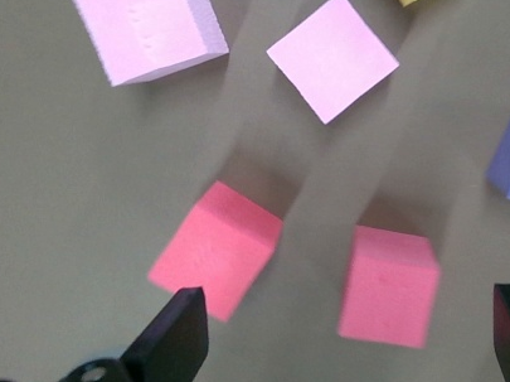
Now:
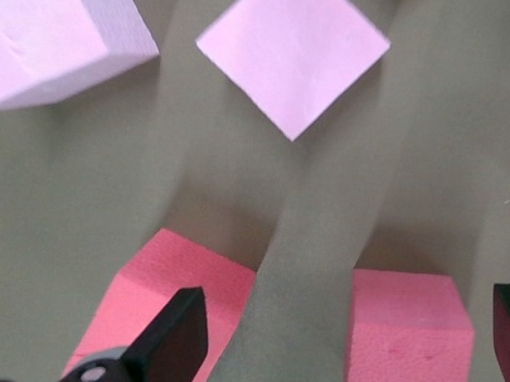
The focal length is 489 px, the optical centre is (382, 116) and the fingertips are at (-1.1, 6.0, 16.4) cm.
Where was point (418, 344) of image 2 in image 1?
[399, 276]
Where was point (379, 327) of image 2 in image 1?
[373, 261]
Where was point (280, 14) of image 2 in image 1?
[325, 37]
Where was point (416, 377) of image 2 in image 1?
[396, 300]
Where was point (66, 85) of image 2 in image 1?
[168, 70]
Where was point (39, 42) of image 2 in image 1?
[162, 41]
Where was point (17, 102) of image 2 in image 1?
[135, 80]
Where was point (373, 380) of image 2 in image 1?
[365, 298]
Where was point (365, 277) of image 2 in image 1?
[364, 232]
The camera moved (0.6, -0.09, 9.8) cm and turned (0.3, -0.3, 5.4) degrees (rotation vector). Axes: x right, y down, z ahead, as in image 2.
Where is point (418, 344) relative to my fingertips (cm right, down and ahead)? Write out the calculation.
Match in image 1: (399, 276)
Lens distortion: small
With the camera's turn undone = (399, 276) rotated by (-0.3, 0.3, -5.4) degrees = (417, 276)
Disparity in y = 276 − 344 = -68 px
Pixels from centre = 276 − 116 = 160 px
Depth = (focal length × move down − pixels from centre × move ahead) / disparity = (489 × (-0.09) − 160 × 9.8) / (-68) = (-44.01 − 1568) / (-68) = -1612.01 / (-68) = 23.7 cm
Right of the camera = (x − centre x) × depth / focal length = (418 − 382) × 23.7 / 489 = 1.7 cm
Down from the camera = (y − centre y) × depth / focal length = (344 − 116) × 23.7 / 489 = 11.1 cm
From the fingertips = (right, down, depth) − fingertips = (1.7, 11.1, 23.7) − (-1.1, 6.0, 16.4) = (2.8, 5.1, 7.3) cm
Between the fingers? no
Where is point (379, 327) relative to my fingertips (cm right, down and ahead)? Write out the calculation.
Match in image 1: (373, 261)
Lens distortion: small
With the camera's turn undone = (373, 261) rotated by (-0.3, 0.3, -5.4) degrees = (389, 264)
Disparity in y = 264 − 327 = -63 px
Pixels from centre = 264 − 116 = 148 px
Depth = (focal length × move down − pixels from centre × move ahead) / disparity = (489 × (-0.09) − 148 × 9.8) / (-63) = (-44.01 − 1450.4) / (-63) = -1494.41 / (-63) = 23.7 cm
Right of the camera = (x − centre x) × depth / focal length = (379 − 382) × 23.7 / 489 = -0.1 cm
Down from the camera = (y − centre y) × depth / focal length = (327 − 116) × 23.7 / 489 = 10.2 cm
From the fingertips = (right, down, depth) − fingertips = (-0.1, 10.2, 23.7) − (-1.1, 6.0, 16.4) = (1.0, 4.2, 7.3) cm
Between the fingers? no
